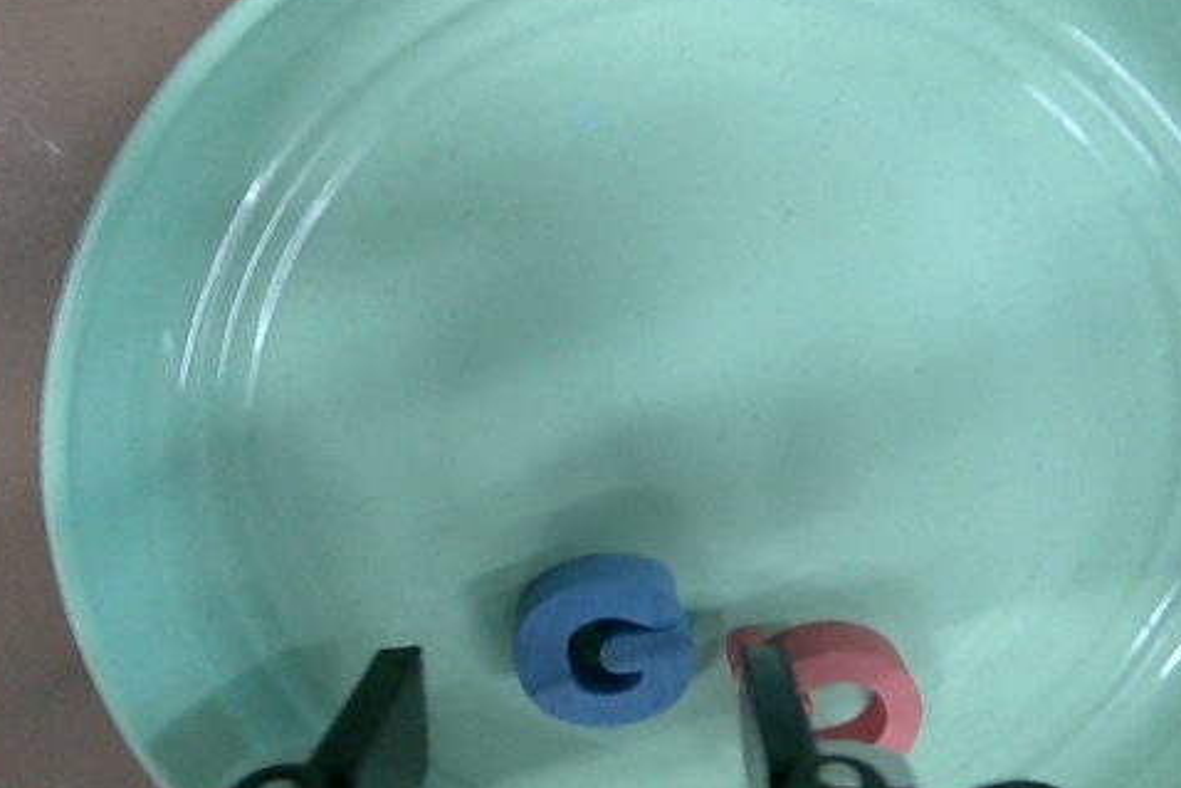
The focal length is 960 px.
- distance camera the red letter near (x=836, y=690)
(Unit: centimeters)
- 17.3 cm
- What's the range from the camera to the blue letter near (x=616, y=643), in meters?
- 0.164 m
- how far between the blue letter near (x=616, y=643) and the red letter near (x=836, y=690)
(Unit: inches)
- 1.7 in
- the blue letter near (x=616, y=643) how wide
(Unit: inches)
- 1.2 in
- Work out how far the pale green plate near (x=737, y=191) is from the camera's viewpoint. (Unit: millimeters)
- 146 mm
